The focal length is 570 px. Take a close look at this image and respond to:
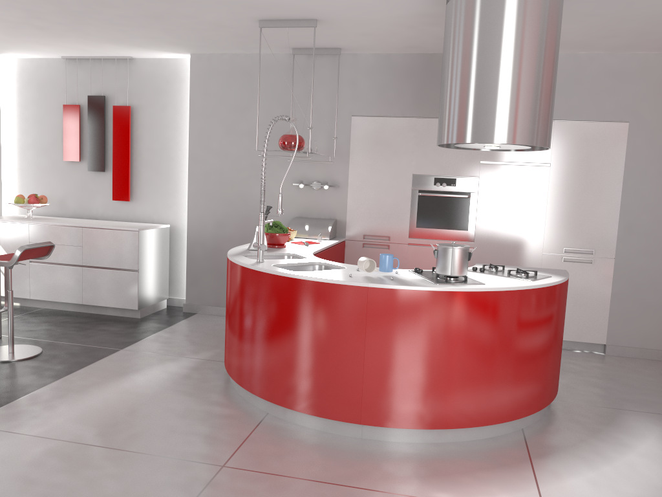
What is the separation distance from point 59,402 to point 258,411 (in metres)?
1.20

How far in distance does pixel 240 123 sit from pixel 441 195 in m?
2.07

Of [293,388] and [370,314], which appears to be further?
[293,388]

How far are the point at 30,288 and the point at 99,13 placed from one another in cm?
289

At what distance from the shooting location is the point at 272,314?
3.34m

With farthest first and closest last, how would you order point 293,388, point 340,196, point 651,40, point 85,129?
1. point 85,129
2. point 340,196
3. point 651,40
4. point 293,388

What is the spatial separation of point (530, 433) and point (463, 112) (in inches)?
74.5

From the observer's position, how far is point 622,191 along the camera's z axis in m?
4.94

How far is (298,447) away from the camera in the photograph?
3041 mm

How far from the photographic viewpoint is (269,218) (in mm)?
5651

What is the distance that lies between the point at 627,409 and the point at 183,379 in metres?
3.00

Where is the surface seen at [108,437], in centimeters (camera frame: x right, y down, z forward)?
(-118, 101, 305)

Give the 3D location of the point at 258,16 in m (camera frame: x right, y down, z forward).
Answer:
(-0.54, -1.72, 4.26)

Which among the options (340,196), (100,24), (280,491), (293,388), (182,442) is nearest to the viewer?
(280,491)

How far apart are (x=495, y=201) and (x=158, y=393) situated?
10.8 feet

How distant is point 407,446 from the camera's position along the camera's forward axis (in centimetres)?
312

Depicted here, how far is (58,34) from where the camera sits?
513cm

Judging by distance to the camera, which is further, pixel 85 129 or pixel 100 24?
pixel 85 129

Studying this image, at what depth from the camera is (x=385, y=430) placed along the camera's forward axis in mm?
3161

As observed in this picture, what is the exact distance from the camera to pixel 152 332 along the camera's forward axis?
5123 millimetres

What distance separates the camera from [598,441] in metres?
3.30

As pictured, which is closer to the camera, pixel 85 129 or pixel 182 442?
pixel 182 442

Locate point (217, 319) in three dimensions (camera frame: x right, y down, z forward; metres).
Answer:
(-1.13, 0.70, 5.70)
